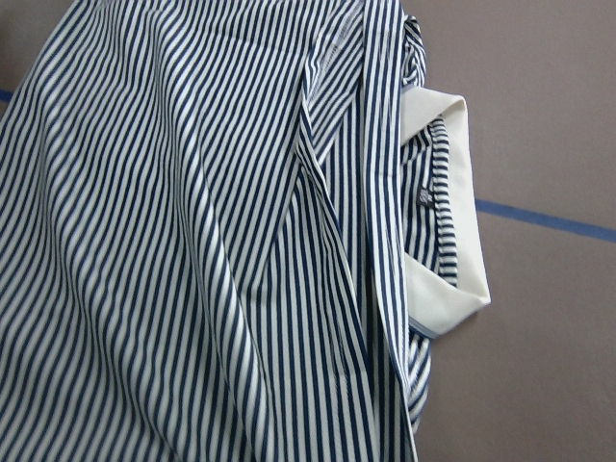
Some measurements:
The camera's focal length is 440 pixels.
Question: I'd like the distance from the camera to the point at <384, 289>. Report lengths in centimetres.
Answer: 26.5 cm

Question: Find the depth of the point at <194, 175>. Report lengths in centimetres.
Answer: 29.4 cm

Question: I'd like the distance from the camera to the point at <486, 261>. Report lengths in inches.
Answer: 11.8 in

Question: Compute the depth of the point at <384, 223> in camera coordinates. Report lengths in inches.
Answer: 11.4 in

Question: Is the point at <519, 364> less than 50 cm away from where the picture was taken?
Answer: yes

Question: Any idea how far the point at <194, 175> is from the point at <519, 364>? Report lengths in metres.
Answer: 0.235 m

